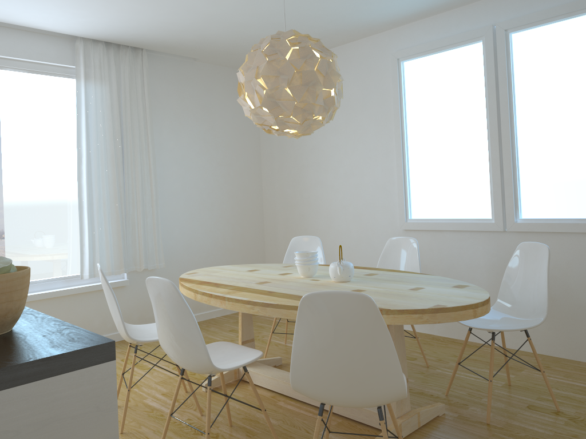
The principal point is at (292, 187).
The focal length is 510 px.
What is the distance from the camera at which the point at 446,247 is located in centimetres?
422

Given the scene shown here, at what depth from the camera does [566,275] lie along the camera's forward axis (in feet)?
11.7

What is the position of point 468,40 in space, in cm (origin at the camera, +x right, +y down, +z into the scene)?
(139, -116, 402)

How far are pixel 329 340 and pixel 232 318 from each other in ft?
12.0

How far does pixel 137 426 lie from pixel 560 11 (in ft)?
12.4

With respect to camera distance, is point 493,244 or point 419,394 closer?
point 419,394

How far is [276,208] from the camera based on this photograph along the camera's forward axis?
571cm

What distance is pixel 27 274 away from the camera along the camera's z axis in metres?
1.19

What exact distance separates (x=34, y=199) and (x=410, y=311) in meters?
3.40

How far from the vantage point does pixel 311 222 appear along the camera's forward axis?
533cm

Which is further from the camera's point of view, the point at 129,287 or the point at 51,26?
the point at 129,287

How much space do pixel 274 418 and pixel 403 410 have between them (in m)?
0.72

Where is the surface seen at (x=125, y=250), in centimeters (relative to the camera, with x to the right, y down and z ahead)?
(-151, 56, 454)

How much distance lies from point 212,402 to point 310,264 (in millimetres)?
1032

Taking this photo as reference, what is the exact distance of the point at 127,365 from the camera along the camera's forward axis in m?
3.88

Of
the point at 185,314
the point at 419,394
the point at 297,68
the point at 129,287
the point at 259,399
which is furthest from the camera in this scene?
the point at 129,287

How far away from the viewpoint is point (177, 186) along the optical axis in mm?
5097

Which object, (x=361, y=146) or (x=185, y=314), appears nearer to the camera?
(x=185, y=314)

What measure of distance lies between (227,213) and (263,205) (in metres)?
0.52

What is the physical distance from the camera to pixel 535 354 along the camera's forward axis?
110 inches

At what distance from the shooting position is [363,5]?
3.95m

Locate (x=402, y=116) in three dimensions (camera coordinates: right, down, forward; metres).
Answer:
(0.96, -0.63, 4.47)

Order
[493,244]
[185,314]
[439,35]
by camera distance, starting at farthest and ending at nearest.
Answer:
[439,35] → [493,244] → [185,314]
